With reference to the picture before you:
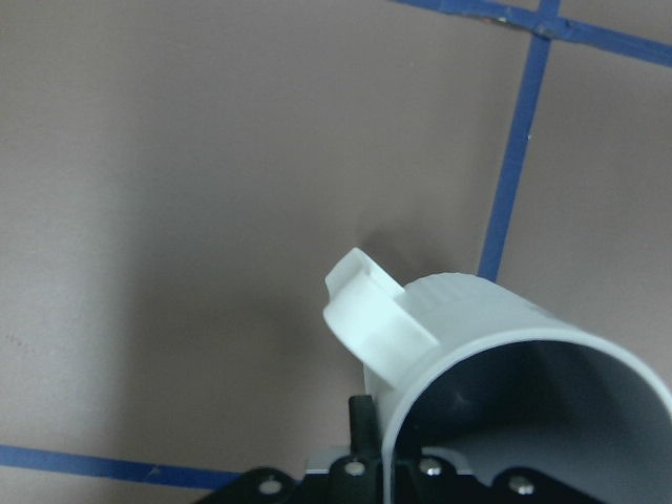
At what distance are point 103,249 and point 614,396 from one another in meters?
0.20

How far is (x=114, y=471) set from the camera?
0.733 feet

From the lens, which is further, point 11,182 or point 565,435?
point 11,182

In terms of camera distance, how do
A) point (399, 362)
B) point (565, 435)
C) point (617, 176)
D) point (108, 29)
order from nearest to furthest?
point (399, 362) → point (565, 435) → point (108, 29) → point (617, 176)

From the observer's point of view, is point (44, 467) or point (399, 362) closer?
point (399, 362)

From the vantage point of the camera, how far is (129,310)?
0.22 meters

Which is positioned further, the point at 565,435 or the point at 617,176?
the point at 617,176

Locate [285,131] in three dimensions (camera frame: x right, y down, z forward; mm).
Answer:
(-24, -53, 214)

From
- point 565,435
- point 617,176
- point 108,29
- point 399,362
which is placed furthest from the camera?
point 617,176

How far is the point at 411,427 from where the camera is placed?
0.14m

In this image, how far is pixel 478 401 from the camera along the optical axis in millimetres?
214

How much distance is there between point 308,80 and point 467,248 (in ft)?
0.34

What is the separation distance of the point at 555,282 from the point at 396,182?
9.3 cm

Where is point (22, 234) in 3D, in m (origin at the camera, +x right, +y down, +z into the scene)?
(-0.136, -0.007, 0.208)

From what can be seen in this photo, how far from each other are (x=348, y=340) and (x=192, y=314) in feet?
0.35

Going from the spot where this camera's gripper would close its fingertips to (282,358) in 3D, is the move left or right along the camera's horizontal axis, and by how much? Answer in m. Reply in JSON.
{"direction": "left", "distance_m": 0.039}

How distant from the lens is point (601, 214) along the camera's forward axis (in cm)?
23.3

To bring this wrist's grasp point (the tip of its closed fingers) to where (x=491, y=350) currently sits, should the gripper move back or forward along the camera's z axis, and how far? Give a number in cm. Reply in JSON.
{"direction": "forward", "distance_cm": 5.0}

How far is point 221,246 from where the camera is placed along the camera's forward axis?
217mm

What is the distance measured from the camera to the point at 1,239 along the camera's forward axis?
0.21 metres

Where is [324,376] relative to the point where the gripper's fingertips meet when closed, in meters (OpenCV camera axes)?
(-0.019, 0.000, 0.068)

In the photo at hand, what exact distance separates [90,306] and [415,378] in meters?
0.16

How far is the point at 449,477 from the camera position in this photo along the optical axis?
0.361ft

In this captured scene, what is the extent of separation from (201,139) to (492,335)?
148mm

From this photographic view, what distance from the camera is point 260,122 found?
21.2 centimetres

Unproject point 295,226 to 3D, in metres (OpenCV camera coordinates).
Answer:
(-0.020, -0.011, 0.219)

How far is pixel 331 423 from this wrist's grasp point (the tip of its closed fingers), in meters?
0.08
